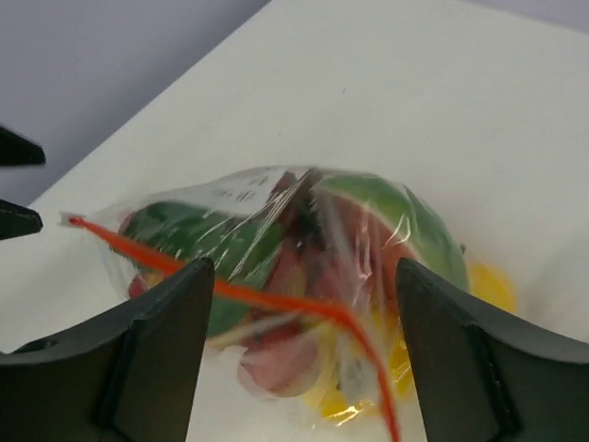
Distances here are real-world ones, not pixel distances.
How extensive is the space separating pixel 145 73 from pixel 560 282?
2.043ft

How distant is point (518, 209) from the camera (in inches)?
13.25

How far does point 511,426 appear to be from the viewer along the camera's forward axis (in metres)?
0.066

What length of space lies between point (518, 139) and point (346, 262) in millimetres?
256

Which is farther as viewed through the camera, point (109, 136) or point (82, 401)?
point (109, 136)

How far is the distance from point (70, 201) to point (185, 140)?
183 millimetres

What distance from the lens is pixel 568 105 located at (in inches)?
14.35

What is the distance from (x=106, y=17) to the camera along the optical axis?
582 millimetres

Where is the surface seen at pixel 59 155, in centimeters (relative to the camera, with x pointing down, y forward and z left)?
(-10.1, 64.7, 36.1)

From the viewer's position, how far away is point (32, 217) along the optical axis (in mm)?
221

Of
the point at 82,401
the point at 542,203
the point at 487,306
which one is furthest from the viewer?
the point at 542,203

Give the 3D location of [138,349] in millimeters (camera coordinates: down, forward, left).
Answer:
(26, 84, 31)

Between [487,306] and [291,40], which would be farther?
[291,40]

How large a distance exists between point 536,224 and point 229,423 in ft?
0.960

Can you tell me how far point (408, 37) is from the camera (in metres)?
0.489

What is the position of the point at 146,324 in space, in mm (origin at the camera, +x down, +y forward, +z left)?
(22, 89, 31)

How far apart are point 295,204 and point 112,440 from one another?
0.159 meters

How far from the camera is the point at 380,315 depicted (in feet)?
0.678

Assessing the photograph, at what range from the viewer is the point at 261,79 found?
0.556 m

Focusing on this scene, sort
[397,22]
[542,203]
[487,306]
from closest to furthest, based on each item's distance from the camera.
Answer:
[487,306]
[542,203]
[397,22]

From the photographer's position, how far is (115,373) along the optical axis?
0.247 ft

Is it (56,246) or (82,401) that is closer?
(82,401)

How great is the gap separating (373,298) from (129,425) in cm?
14.3
